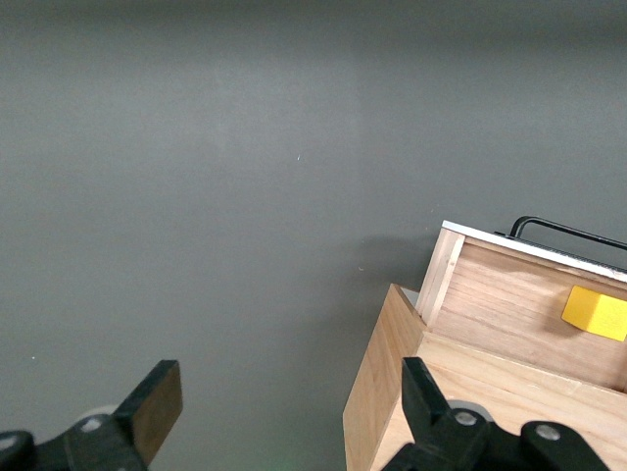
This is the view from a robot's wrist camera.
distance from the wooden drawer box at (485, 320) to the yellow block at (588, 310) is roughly 121 mm
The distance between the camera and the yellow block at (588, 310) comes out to 471 mm.
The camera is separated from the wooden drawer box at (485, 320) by 509 mm.
